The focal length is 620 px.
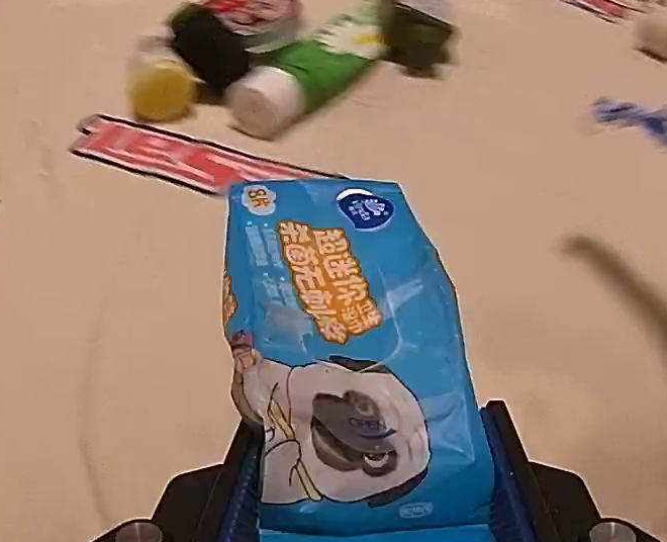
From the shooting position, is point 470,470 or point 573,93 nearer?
point 470,470

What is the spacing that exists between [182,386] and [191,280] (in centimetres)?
4.4

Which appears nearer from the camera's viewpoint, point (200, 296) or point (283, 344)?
point (283, 344)

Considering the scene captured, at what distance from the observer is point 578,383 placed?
7.18 inches

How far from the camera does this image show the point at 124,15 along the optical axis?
0.393 metres

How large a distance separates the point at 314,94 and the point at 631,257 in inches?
6.30

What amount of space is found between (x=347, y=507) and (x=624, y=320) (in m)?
0.147

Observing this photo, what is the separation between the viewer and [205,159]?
26.3 centimetres

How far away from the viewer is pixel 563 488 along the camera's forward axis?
86mm

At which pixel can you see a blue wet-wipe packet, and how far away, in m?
[353,362], 0.107 m

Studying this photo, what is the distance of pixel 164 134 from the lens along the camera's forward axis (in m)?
0.278

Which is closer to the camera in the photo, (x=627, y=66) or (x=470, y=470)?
(x=470, y=470)

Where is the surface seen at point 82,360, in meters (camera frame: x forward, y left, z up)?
(0.187, 0.081, -0.029)

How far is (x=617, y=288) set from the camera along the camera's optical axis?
0.687ft

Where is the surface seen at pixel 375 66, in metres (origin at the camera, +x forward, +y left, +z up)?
(0.326, -0.022, 0.111)

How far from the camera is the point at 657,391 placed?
180 millimetres

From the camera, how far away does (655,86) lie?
0.322m

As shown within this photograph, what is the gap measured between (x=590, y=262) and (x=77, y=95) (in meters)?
0.269
